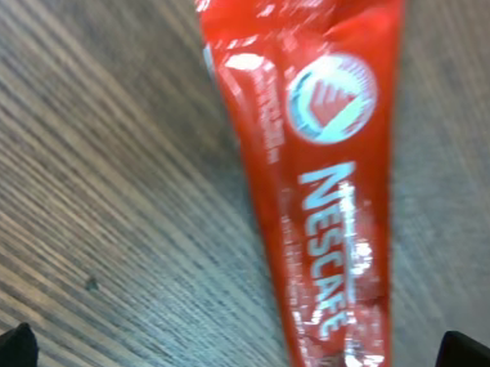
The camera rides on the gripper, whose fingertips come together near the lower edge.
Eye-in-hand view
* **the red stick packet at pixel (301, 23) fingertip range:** 70 mm
